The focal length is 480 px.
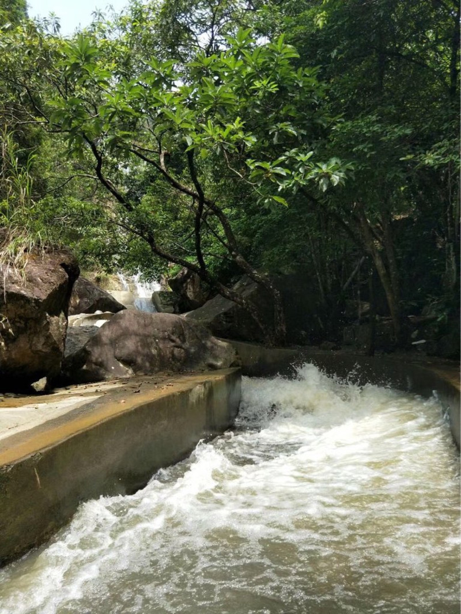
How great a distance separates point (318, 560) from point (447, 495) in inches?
53.2

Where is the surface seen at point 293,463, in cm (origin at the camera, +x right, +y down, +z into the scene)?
(58, 145, 446)

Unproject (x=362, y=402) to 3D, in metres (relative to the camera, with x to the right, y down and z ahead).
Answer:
(1.78, 1.29, 6.51)

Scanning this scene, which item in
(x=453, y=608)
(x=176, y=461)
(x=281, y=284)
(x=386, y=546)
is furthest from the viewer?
(x=281, y=284)

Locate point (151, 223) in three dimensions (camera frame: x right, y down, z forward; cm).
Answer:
(-120, -128, 738)

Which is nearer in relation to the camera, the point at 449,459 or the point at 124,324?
the point at 449,459

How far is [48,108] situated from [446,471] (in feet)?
26.2

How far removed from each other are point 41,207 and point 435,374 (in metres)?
5.65

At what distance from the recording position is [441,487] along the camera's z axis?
3605 mm

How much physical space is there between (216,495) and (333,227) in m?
5.80

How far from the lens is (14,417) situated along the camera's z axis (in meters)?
3.79

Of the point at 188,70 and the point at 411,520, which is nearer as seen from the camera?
the point at 411,520

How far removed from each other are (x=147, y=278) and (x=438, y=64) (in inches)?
227

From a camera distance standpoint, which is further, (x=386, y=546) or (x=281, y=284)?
(x=281, y=284)

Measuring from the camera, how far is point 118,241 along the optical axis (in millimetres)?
7887

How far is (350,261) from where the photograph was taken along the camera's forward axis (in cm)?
995

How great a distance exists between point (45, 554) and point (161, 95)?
15.3 ft

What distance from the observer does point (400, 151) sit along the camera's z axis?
5.96 metres

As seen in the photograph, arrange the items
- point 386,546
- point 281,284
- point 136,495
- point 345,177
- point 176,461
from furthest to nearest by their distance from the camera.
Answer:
point 281,284 > point 345,177 > point 176,461 > point 136,495 > point 386,546

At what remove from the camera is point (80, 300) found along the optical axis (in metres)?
12.6

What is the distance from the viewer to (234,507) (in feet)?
11.3

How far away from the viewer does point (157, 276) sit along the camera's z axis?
901 centimetres

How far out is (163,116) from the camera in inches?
233
